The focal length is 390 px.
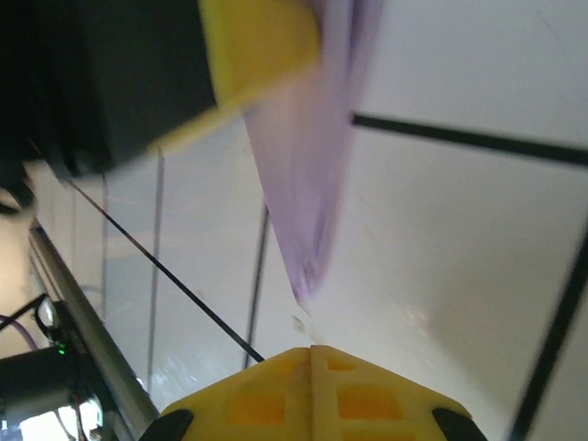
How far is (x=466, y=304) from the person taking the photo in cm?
9.3

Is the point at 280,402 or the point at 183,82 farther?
the point at 183,82

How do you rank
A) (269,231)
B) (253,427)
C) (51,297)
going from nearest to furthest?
(253,427)
(269,231)
(51,297)

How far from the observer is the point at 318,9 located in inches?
4.69

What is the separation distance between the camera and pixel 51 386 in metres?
0.359

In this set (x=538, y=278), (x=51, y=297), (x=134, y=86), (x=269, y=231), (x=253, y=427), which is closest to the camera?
(x=253, y=427)

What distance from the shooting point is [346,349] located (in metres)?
0.124

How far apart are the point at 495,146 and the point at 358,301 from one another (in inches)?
2.30

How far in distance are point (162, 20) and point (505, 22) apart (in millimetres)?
79

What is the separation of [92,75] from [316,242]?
0.080m

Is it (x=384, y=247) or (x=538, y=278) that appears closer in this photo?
(x=538, y=278)

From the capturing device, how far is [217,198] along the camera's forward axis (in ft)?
0.579

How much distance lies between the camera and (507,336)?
0.086 m

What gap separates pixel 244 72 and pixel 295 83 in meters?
0.034

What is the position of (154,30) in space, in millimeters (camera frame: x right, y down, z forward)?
(-35, -47, 96)

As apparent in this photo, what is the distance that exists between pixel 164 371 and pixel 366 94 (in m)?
0.209

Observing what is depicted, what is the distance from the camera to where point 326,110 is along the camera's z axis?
4.84 inches

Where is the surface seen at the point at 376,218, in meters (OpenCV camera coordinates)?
(0.024, -0.001, 0.111)

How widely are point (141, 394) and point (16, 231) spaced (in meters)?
0.467

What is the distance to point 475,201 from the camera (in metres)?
0.090

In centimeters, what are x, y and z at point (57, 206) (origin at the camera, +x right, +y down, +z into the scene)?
(-26.8, -1.5, 44.0)

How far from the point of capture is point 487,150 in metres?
0.087

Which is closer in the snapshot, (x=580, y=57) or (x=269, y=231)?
(x=580, y=57)
